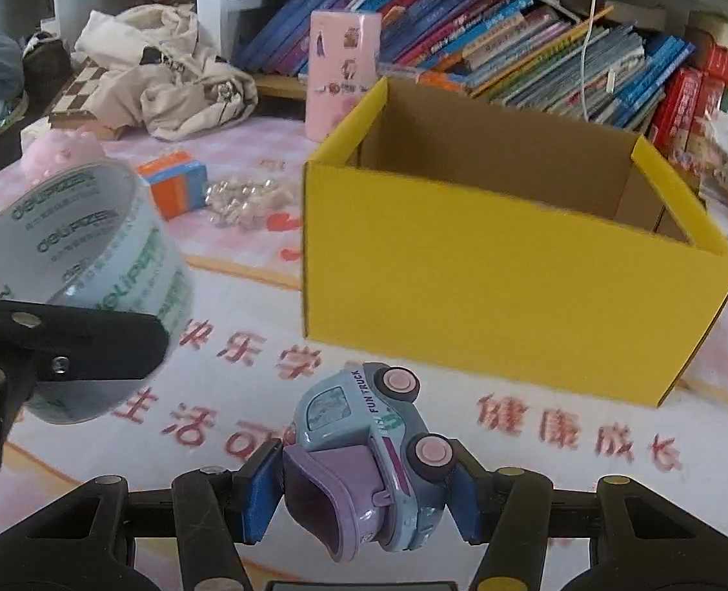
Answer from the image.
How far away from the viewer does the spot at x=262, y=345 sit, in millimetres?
About 296 mm
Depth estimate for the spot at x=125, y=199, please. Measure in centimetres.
About 15 cm
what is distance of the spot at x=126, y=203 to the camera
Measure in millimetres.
About 155 mm
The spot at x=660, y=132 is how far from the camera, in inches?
About 22 in
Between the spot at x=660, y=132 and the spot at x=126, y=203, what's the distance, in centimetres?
About 68 cm
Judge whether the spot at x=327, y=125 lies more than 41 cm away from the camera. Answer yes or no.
Yes
